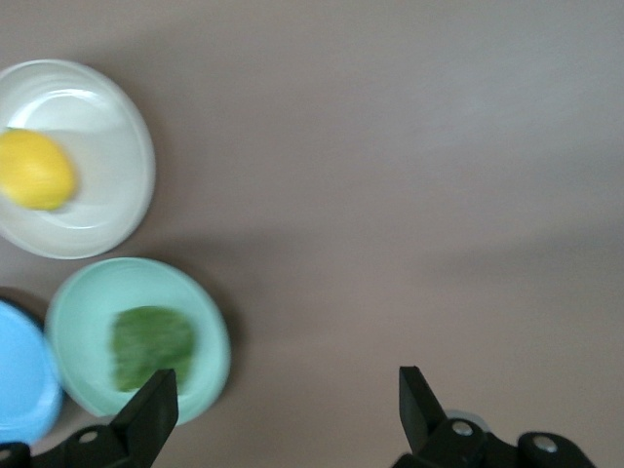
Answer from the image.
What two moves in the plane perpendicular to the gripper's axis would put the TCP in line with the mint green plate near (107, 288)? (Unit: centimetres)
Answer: In the gripper's own frame, pointing the fingers straight at the mint green plate near (107, 288) calls for a shift of 22 cm left and 3 cm down.
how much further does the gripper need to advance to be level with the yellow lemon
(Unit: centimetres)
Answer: Only counting the approach direction, the yellow lemon is forward of the fingertip plane by 20 cm.
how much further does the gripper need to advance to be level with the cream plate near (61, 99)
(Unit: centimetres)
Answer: Only counting the approach direction, the cream plate near (61, 99) is forward of the fingertip plane by 24 cm.
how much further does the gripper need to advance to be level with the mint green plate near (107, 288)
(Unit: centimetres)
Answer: Only counting the approach direction, the mint green plate near (107, 288) is forward of the fingertip plane by 25 cm.
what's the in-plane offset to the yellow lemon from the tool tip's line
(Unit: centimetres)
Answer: In the plane perpendicular to the gripper's axis, the tool must move to align with the yellow lemon by 25 cm left and 9 cm up.
